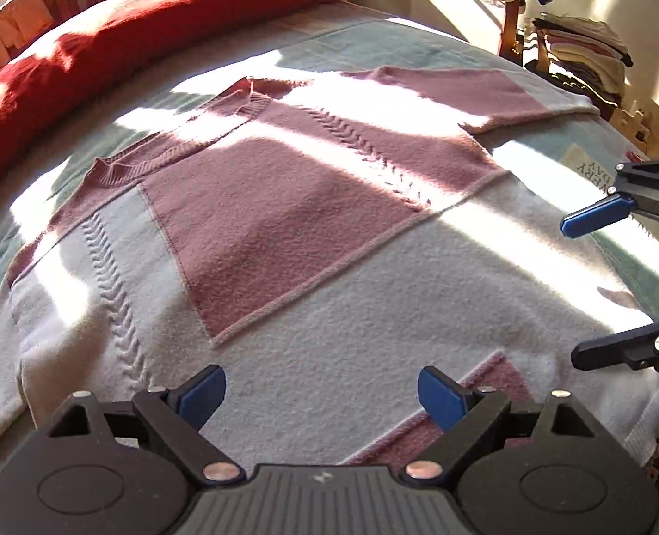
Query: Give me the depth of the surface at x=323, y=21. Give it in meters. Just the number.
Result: 0.545
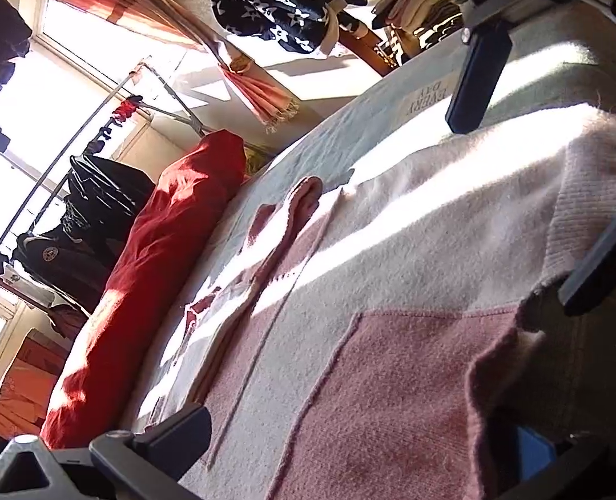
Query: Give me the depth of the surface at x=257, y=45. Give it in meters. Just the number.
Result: 1.831
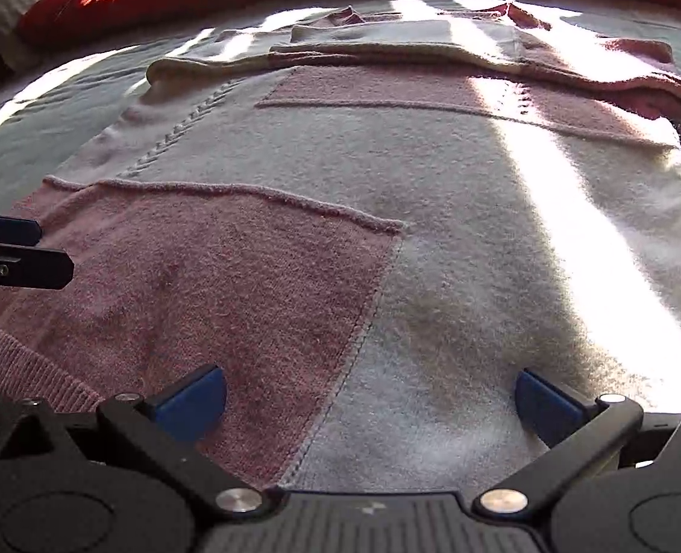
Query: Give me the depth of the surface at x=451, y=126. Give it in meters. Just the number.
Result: 0.239
